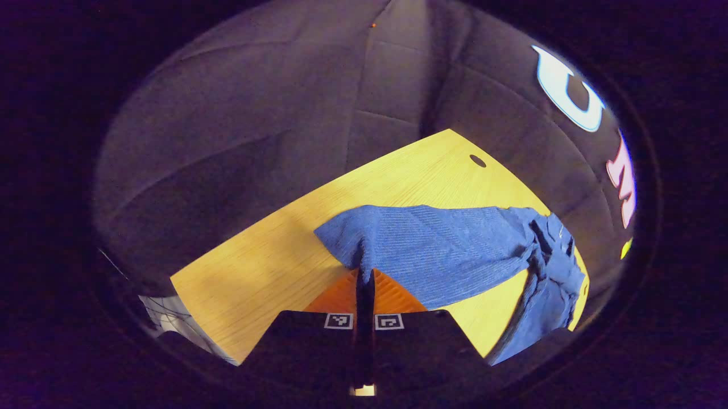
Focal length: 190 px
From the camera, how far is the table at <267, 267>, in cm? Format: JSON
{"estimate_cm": 14.4}
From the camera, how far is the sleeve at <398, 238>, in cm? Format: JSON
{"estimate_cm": 19.1}
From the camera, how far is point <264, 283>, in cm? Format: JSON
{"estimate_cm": 13.3}
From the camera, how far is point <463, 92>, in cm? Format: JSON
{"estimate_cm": 39.8}
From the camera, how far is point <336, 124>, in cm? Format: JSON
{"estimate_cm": 55.2}
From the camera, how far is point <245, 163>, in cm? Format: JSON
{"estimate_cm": 41.1}
